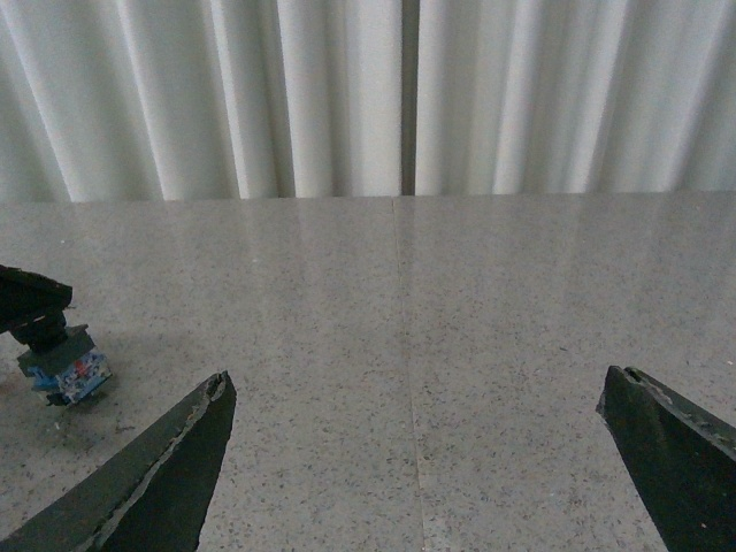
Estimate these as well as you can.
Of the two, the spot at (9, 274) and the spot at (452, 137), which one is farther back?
The spot at (452, 137).

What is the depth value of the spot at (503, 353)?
Approximately 14.1 inches.

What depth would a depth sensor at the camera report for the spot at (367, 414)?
Approximately 11.9 inches.

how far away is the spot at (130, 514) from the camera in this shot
Approximately 2.5 inches.

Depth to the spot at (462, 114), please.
Approximately 25.5 inches.

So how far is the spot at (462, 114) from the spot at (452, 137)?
Approximately 1.3 inches.

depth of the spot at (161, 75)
Approximately 23.4 inches.

